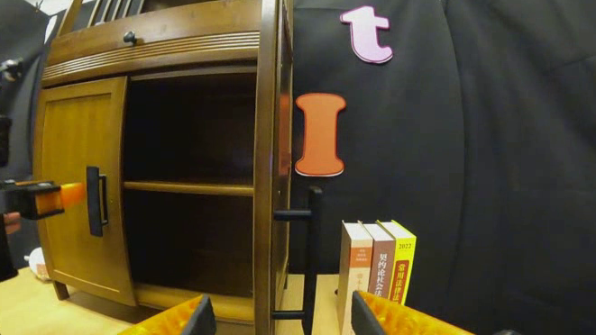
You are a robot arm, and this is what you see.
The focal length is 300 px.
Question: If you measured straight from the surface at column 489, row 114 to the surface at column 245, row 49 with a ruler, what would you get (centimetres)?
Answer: About 98.3 centimetres apart.

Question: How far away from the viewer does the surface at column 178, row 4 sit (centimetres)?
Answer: I'd estimate 87.9 centimetres.

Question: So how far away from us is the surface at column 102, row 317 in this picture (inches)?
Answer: Maybe 19.3 inches.

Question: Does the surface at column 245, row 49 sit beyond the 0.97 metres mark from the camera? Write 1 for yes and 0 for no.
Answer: 0

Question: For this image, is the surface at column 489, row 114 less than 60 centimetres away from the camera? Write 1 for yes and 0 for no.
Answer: 0

